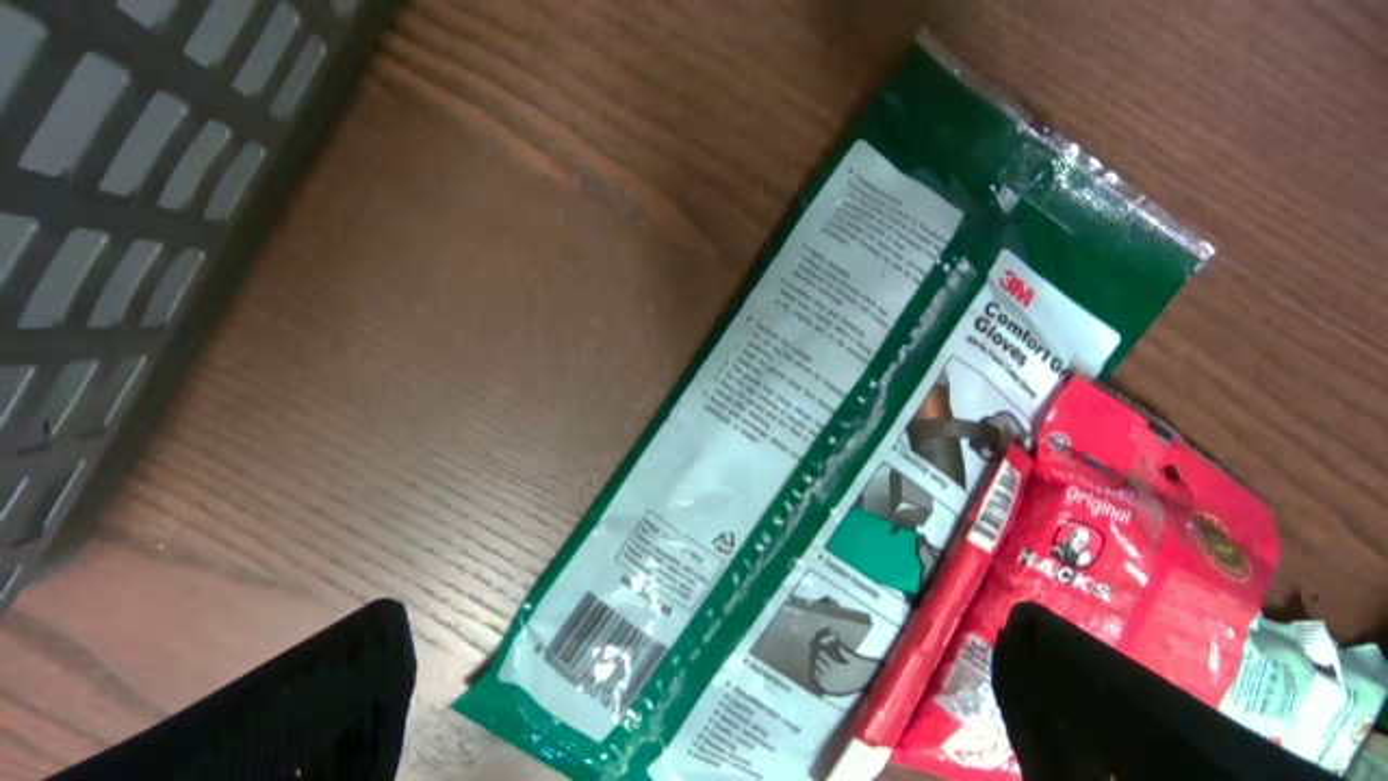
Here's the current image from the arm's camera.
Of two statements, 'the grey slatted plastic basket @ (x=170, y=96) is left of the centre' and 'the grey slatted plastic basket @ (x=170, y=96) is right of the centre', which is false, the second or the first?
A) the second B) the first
A
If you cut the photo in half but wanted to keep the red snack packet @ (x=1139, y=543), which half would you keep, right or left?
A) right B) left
A
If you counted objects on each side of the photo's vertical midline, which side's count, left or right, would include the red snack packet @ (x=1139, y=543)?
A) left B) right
B
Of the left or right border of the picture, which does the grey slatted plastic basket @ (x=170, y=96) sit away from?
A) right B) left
A
